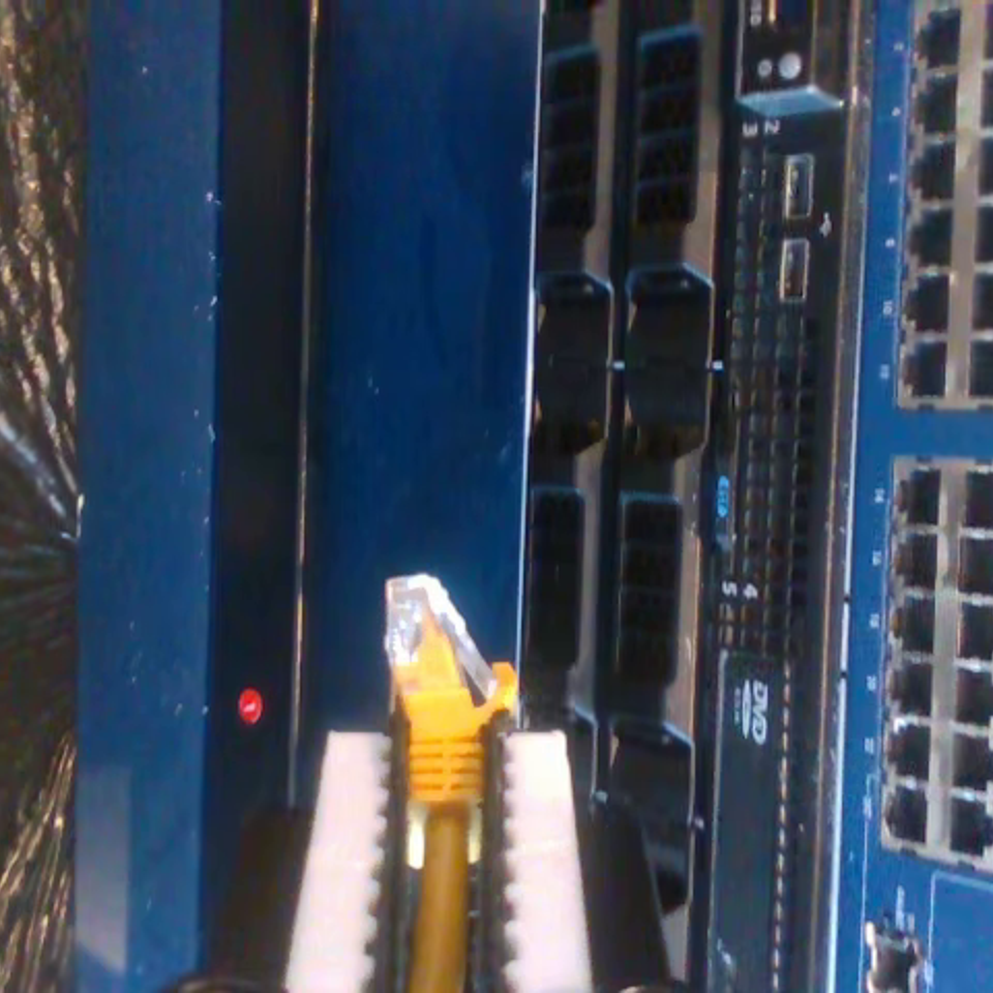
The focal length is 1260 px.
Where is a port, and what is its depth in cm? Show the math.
Location: (799, 170)
Opposite edges: (799, 156), (799, 218)
Size in pixels = 218 - 156 = 62 px
Real size ≈ 1.4 cm
Depth = focal length * real size / size in pixels = 1260 * 1.4 / 62 = 28.5 cm
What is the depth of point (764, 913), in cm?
29.9
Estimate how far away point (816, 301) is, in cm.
28.9
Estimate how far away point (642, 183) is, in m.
0.31
